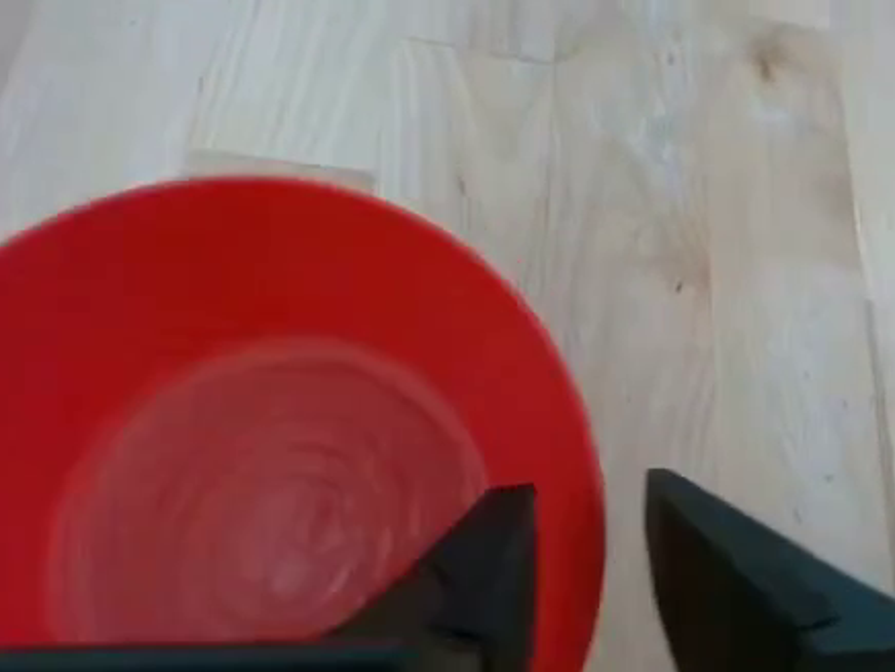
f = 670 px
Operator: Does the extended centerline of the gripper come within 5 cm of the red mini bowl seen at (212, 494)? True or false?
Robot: False.
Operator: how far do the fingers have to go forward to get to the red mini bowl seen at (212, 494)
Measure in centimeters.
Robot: 1.4 cm.
